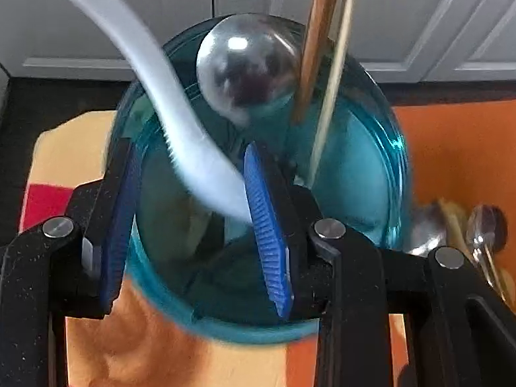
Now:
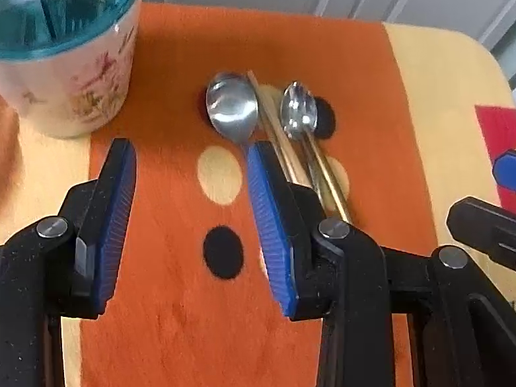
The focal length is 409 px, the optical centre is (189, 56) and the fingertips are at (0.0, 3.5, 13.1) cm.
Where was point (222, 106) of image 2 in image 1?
[418, 245]
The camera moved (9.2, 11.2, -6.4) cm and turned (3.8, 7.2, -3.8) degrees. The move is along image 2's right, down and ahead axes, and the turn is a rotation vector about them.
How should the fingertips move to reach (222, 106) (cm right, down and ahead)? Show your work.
Same point in image 1: (418, 245)
Lens distortion: too large to triangulate
Depth ≈ 28.8 cm
Right of the camera = (x − centre x) × depth ÷ focal length = (222 − 189) × 28.8 ÷ 409 = 2.3 cm
Down from the camera = (y − centre y) × depth ÷ focal length = (106 − 56) × 28.8 ÷ 409 = 3.5 cm
From the fingertips = (right, down, depth) − fingertips = (2.3, 3.5, 28.8) − (0.0, 3.5, 13.1) = (2.3, 0.0, 15.7) cm
Between the fingers? no
